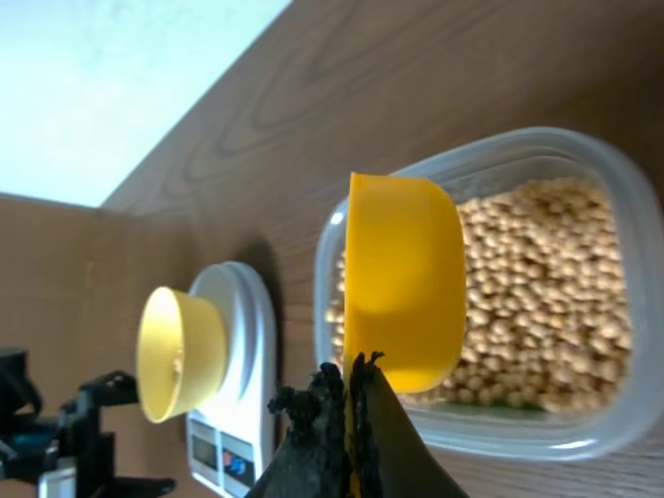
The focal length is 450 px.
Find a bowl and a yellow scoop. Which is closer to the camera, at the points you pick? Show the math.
Bowl: pixel (479, 170), depth: about 18.6 cm
Yellow scoop: pixel (404, 251), depth: about 11.1 cm
Depths: 11.1 < 18.6
Answer: yellow scoop
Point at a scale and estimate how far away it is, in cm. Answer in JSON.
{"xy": [230, 426], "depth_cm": 41.0}
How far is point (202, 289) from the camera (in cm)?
45.7
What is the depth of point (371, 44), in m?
0.36
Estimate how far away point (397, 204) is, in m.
0.12
